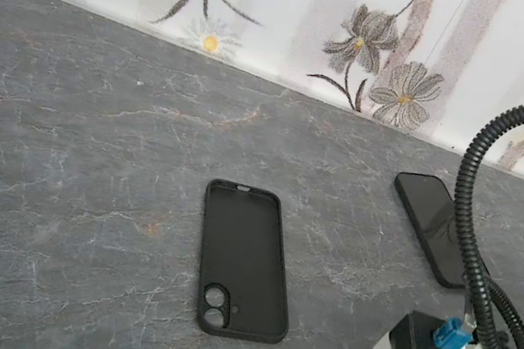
width of the empty black case in scene: 0.077 metres.
the empty black case depth: 0.407 metres.
